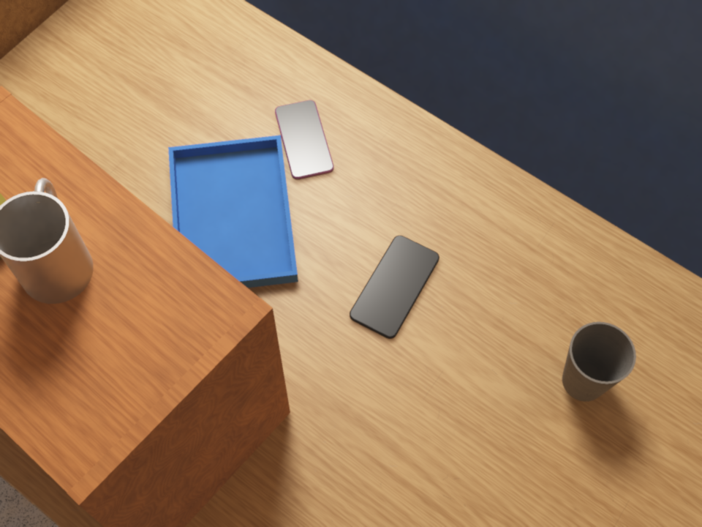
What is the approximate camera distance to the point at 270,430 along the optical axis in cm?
131.7

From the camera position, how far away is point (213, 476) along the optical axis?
1235 millimetres

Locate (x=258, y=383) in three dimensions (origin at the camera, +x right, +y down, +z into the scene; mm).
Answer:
(-111, 145, 1143)

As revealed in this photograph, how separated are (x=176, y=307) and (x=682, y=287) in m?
0.806

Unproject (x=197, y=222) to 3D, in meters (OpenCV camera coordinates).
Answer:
(-0.239, -0.064, 1.478)

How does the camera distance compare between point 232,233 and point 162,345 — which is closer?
point 162,345

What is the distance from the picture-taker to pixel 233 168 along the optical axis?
4.993ft

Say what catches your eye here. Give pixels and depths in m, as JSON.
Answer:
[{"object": "tray", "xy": [236, 207], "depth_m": 1.490}, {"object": "cup", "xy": [597, 360], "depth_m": 1.361}]

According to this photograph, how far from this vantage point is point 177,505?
118.5 centimetres

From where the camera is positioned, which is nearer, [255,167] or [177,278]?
[177,278]

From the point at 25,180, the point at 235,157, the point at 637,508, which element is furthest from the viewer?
the point at 235,157

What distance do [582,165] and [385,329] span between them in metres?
0.590

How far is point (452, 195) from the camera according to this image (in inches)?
59.27

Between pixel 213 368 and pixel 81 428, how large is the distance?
0.144 metres

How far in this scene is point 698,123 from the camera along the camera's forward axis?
4.868 feet

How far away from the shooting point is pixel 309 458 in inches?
51.84

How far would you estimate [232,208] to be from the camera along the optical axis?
1.489 meters

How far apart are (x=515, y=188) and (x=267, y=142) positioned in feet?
1.321
